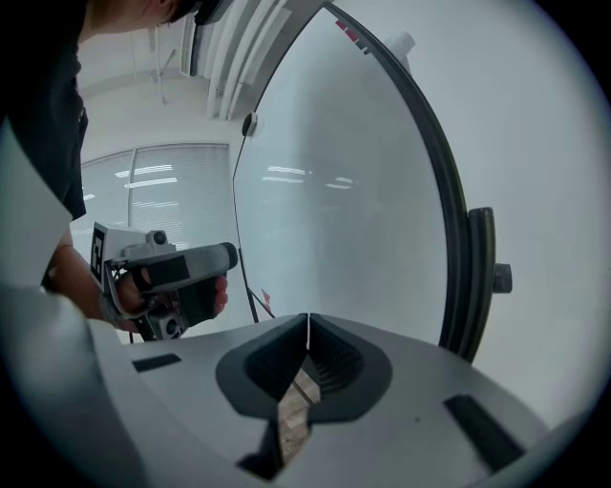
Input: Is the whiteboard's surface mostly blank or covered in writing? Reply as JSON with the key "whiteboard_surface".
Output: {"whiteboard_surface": "mostly blank"}
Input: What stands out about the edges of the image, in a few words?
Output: Dark, rounded fisheye vignetting
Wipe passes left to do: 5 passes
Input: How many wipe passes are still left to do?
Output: There are 5 passes left to do.
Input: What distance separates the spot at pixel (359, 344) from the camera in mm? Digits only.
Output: 61
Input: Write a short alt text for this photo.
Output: A fisheye view from a gripper shows a person holding a handheld device near a large whiteboard in a white room.
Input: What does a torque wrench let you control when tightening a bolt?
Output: It lets you control how much turning force is applied to the bolt.
